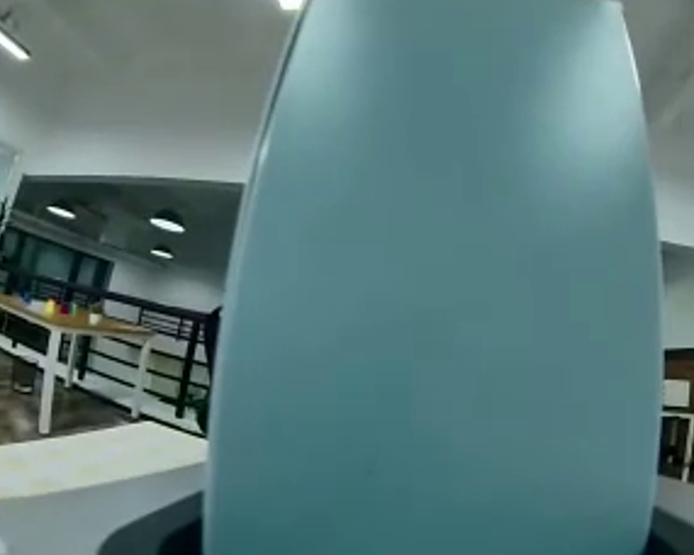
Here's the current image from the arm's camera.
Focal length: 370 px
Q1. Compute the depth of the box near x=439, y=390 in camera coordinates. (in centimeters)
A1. About 5.4 cm.

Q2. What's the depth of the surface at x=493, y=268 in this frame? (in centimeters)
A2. About 5.8 cm.

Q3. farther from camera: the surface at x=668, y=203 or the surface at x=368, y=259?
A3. The surface at x=668, y=203.

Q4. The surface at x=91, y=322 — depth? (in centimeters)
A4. About 241.7 cm.

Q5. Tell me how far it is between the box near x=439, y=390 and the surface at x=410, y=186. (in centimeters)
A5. About 3.5 cm.

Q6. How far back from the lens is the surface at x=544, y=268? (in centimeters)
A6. About 5.7 cm.

